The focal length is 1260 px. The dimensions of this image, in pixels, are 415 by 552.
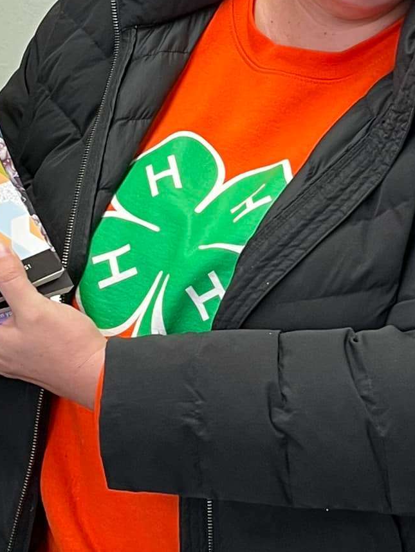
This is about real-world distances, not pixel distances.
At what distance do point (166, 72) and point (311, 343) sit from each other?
1.18 feet

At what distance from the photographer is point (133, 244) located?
3.84 ft

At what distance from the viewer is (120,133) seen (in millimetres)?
1213

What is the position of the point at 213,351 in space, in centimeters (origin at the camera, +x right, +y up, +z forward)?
(1, -6, 101)

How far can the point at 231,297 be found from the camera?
109cm

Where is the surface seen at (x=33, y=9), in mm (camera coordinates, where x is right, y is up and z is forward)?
(-536, 820, 3833)

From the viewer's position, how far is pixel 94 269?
118cm

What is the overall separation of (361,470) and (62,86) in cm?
52

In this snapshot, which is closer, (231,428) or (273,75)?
(231,428)

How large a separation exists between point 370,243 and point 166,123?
0.87 feet

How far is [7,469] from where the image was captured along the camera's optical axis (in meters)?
1.22

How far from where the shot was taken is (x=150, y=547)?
1.16 metres

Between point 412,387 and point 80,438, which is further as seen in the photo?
point 80,438

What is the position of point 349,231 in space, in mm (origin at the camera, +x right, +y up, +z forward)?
(123, 39, 1089)

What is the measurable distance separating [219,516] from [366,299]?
228mm

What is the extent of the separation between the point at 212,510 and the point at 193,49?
18.2 inches

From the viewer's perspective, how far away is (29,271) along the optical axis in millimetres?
1097

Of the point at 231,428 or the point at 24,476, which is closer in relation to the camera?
the point at 231,428

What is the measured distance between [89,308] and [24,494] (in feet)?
0.61

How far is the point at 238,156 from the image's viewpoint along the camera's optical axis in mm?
1176

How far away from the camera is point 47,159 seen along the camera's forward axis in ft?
4.13
